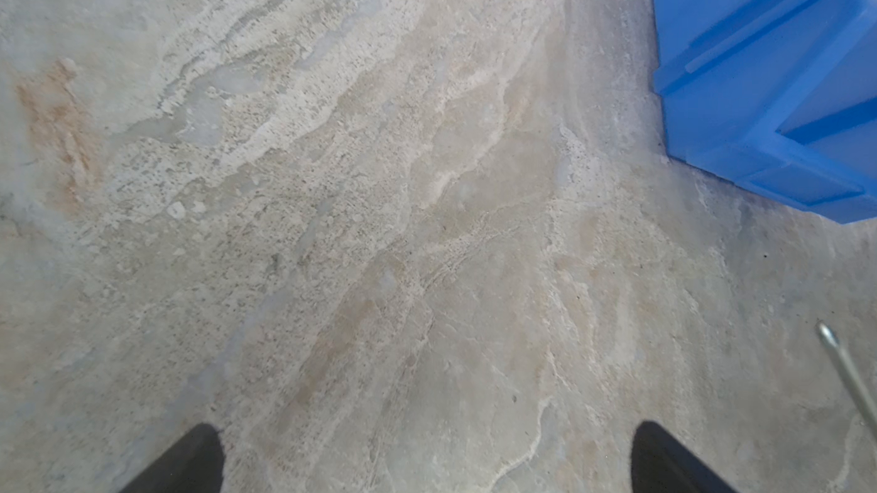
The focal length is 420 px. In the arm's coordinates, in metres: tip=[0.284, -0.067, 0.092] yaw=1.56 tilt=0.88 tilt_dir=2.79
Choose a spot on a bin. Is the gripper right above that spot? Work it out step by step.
Bin: pixel (813, 12)
Going straight down, the gripper lands at: (354, 401)
Error right in the picture ≈ 0.191 m
Error up in the picture ≈ 0.160 m
Picture right, in the arm's axes = (cos(yaw), sin(yaw)) = (cos(1.56), sin(1.56)) = (0.011, 1.000)
Picture up, in the arm's axes = (-sin(yaw), cos(yaw)) = (-1.000, 0.011)
Move = error right × picture right + error up × picture up = 0.191 × (0.011, 1.000) + 0.160 × (-1.000, 0.011) = (-0.158, 0.193) m
Goal = tip + move = (0.284, -0.067) + (-0.158, 0.193) = (0.126, 0.126) m
Distance to move = √((-0.158)² + 0.193²) = 0.249 m
Lined up (within 0.02 m)? 0.249 ≥ 0.02, so no
